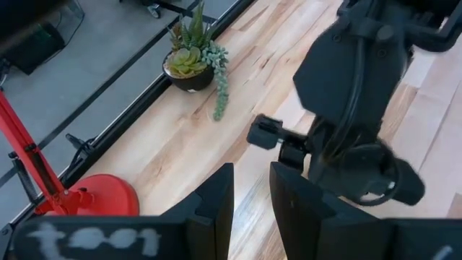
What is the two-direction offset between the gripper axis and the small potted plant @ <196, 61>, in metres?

0.075 m left, 0.033 m up.

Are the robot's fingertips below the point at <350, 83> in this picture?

Yes.

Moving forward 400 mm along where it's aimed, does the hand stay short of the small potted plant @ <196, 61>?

No.

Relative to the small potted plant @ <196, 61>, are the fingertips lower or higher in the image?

Lower.

